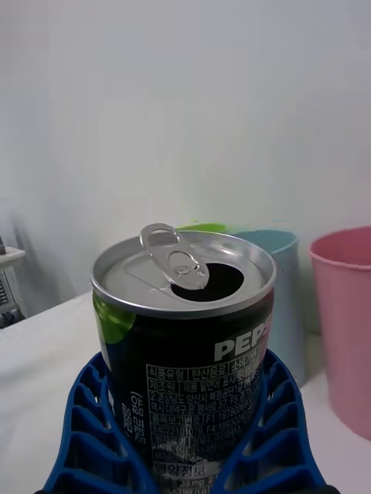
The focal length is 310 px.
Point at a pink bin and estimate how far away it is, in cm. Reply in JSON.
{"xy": [348, 324], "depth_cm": 31.7}
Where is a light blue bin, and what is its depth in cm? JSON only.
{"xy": [282, 302], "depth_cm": 41.3}
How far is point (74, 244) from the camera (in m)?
1.281
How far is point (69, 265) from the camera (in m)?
1.407
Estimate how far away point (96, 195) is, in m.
1.016
